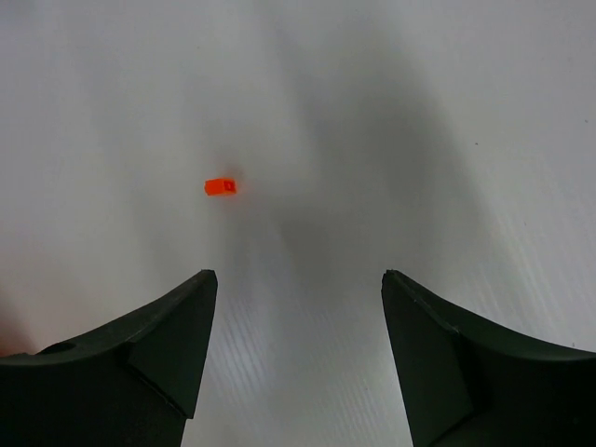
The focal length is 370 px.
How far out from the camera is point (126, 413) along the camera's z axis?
0.075m

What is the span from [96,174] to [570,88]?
0.252m

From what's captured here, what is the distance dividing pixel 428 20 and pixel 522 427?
0.180 metres

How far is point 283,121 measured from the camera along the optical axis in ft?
0.631

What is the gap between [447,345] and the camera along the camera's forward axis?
85 millimetres

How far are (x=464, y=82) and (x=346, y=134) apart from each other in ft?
0.201

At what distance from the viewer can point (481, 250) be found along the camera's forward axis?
178 millimetres

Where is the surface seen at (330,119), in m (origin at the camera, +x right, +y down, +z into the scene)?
(0.013, -0.056, 0.188)

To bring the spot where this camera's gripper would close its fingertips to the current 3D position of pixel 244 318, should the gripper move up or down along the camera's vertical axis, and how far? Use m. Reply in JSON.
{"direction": "down", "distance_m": 0.028}

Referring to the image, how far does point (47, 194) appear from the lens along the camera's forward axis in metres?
0.220

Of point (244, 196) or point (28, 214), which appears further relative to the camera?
point (28, 214)

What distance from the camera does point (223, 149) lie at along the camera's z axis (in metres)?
0.199

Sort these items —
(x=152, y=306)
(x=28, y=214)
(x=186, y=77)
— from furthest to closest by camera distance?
(x=28, y=214) → (x=186, y=77) → (x=152, y=306)

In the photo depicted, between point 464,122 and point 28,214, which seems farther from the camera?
point 28,214

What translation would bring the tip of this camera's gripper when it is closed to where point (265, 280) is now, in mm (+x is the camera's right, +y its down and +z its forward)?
(-18, 7, 49)

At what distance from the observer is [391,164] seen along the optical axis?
184 mm

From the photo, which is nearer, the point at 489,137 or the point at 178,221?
the point at 489,137

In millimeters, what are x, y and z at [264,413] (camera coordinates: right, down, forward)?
(-22, 103, 202)

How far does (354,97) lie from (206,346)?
13.6 cm

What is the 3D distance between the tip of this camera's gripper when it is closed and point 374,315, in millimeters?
60

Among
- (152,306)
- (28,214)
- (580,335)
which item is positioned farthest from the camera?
(28,214)

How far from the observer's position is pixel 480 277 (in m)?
0.178

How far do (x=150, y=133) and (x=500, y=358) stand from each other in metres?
0.202

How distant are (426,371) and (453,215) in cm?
9.9

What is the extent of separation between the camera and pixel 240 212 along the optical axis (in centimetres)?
19.9

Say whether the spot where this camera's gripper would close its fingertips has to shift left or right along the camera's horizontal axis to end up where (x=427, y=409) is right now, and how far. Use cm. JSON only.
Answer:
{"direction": "right", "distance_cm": 3.7}

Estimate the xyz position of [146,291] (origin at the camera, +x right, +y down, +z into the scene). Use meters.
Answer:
(-0.091, 0.036, 0.211)
